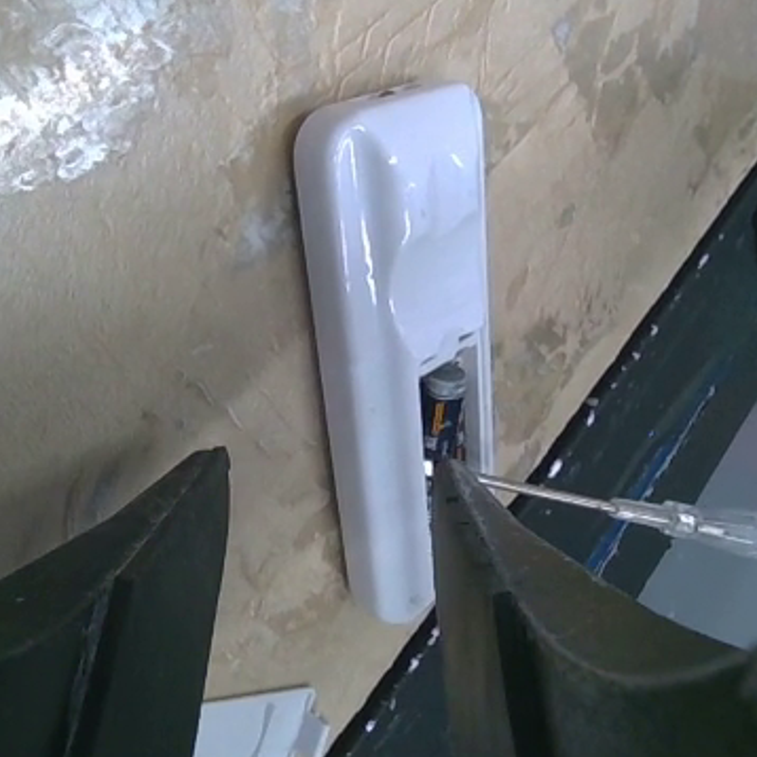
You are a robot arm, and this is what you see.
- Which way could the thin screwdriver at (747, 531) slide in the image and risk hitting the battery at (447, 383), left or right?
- left
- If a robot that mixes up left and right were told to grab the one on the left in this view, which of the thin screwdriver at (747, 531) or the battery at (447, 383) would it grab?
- the thin screwdriver
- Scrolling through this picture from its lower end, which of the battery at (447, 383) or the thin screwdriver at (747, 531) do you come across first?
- the thin screwdriver
